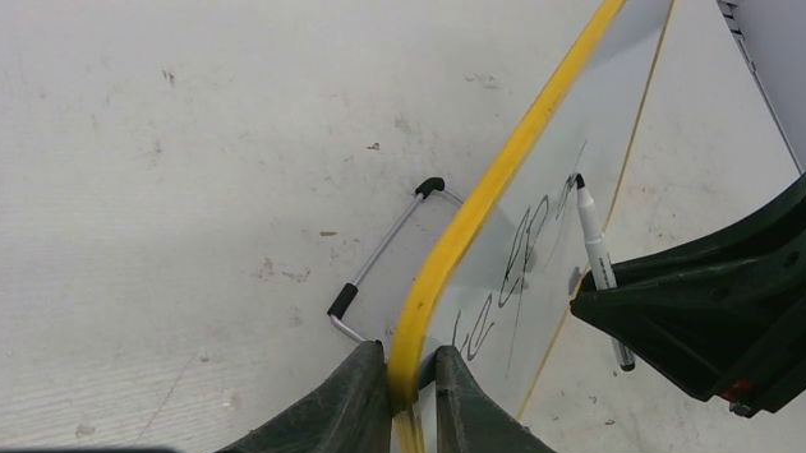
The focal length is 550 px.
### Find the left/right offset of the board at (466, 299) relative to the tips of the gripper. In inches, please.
0.6 inches right

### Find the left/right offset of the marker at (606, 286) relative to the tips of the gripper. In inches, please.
3.8 inches right

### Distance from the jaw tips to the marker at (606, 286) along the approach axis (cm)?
~10.3 centimetres

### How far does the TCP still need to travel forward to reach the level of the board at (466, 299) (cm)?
~1.2 centimetres

